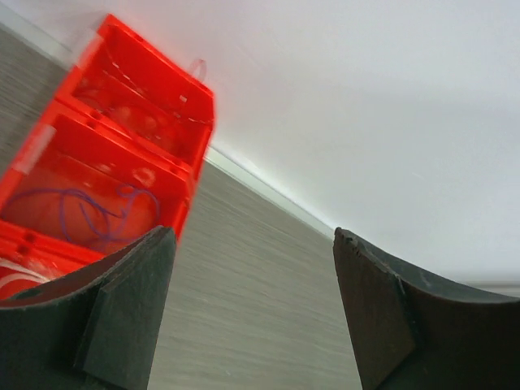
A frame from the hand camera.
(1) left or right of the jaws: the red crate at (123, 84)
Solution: left
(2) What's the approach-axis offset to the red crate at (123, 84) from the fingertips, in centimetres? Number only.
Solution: 28.2
